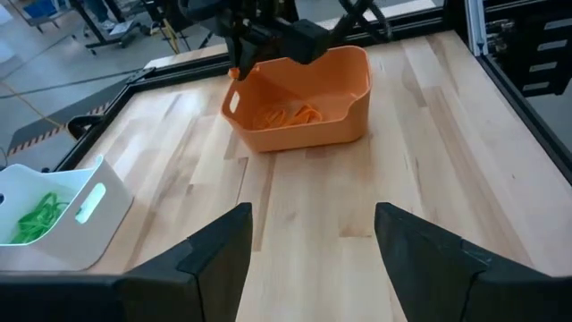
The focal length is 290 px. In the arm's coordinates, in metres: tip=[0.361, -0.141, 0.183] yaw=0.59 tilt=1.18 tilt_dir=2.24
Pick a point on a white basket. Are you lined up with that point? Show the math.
White basket: at (68, 249)
Where the gripper would land if it went straight down: below the image
Offset right in the image ≈ -0.306 m
Offset up in the image ≈ 0.109 m
Image right, in the arm's axes = (cos(yaw), sin(yaw)) = (cos(0.59), sin(0.59)) = (0.831, 0.556)
Image up, in the arm's axes = (-sin(yaw), cos(yaw)) = (-0.556, 0.831)
Move = offset right * image right + offset up * image up = -0.306 * (0.831, 0.556) + 0.109 * (-0.556, 0.831) = (-0.315, -0.080) m
New position = tip + move = (0.361, -0.141) + (-0.315, -0.080) = (0.046, -0.221) m
Length of the move = sqrt((-0.315)^2 + (-0.080)^2) = 0.325 m
Lined up (within 0.02 m)? 0.325 >= 0.02, so no
